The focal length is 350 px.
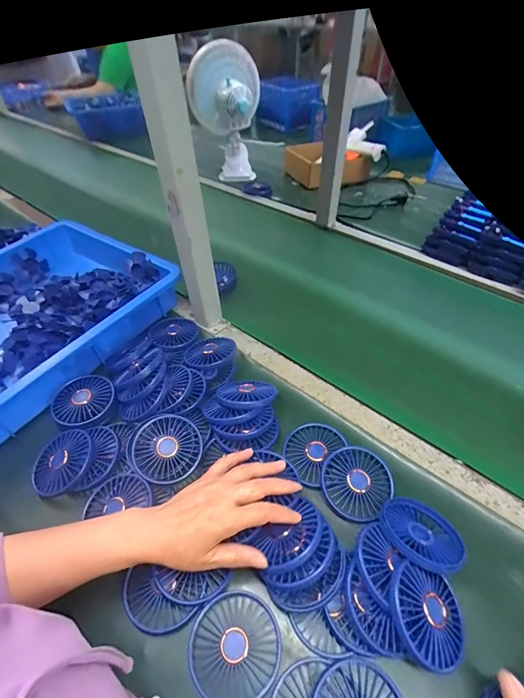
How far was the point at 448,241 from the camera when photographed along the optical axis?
0.761 m

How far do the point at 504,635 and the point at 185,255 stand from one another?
1.968 feet

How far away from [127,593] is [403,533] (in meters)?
0.300

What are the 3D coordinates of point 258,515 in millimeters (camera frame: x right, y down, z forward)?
(-4, 171, 364)

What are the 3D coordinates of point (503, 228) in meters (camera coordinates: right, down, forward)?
(0.490, -0.245, 0.719)

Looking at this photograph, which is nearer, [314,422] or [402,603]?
[402,603]

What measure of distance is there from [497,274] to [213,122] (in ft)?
2.896

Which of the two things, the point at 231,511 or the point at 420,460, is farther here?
the point at 420,460

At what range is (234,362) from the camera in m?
0.571

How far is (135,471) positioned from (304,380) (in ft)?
0.903

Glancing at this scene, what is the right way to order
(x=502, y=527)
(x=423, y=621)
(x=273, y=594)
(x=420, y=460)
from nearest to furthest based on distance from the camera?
1. (x=423, y=621)
2. (x=273, y=594)
3. (x=502, y=527)
4. (x=420, y=460)

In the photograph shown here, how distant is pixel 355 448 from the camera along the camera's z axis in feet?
1.505

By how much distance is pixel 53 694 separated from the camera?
0.209 metres

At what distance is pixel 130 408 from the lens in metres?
0.516

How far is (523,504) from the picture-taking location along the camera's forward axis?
0.422 meters

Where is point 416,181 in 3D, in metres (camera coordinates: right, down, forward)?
(0.471, -0.512, 1.081)

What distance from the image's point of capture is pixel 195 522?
1.163 feet

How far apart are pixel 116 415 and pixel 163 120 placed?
390 millimetres

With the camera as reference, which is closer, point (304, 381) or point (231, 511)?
point (231, 511)

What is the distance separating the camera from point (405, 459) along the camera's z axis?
1.509ft

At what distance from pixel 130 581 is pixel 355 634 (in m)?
0.232

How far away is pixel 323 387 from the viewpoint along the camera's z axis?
1.807 ft

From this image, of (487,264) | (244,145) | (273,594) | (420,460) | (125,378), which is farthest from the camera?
(244,145)
